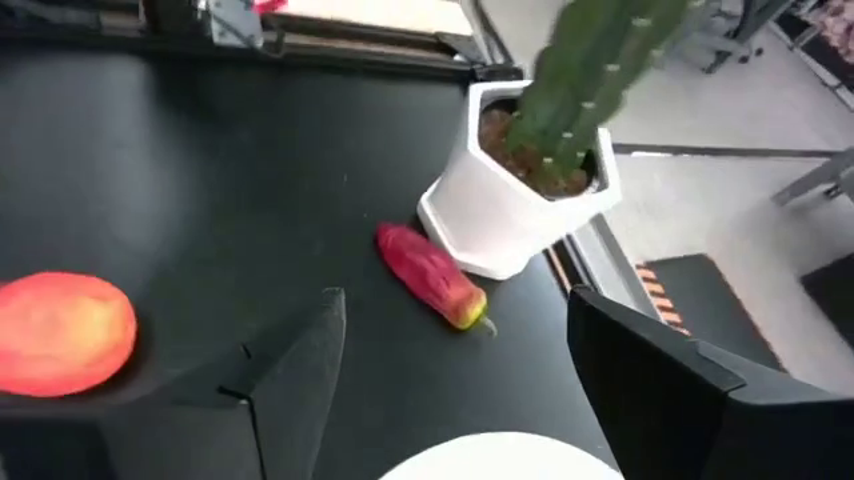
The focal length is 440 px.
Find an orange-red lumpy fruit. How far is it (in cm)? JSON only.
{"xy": [67, 314], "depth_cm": 23.7}
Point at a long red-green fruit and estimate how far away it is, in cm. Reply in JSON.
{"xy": [419, 262], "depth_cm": 37.5}
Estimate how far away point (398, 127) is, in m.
0.497
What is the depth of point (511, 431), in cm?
35.3
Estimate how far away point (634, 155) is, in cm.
218.5
